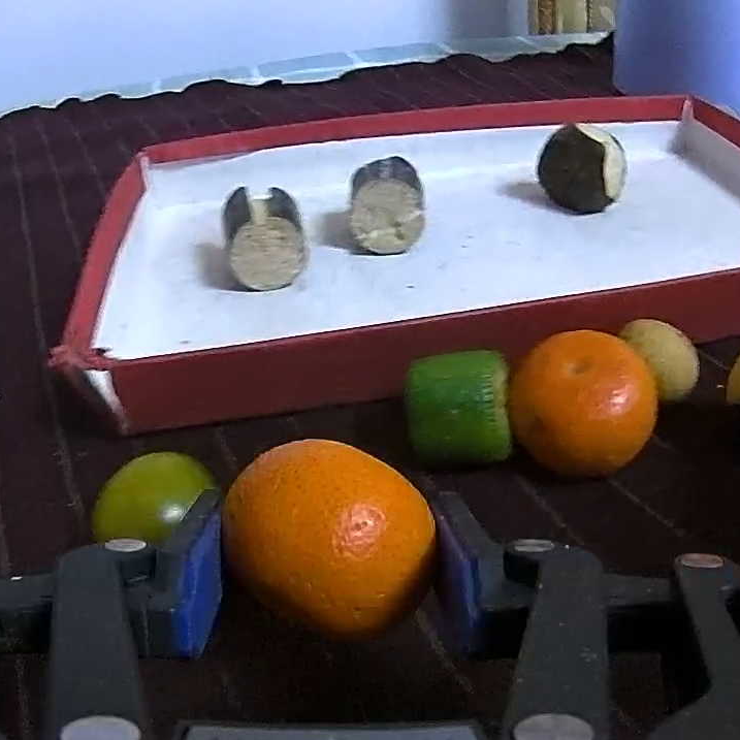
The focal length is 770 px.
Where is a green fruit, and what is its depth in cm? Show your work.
Pixel: (453, 393)
Edges: (454, 353), (460, 463)
Size in the image = sqrt((460 - 454)^2 + (463 - 353)^2) = 110 px
Physical size ≈ 3.1 cm
Depth = focal length * physical size / size in the image = 770 * 3.1 / 110 = 21.7 cm
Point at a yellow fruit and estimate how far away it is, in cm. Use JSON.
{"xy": [666, 351], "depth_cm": 22.1}
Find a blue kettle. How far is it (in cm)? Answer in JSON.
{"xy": [717, 15], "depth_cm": 45.2}
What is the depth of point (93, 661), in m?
0.07
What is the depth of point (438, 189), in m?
0.38
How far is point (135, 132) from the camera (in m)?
0.52
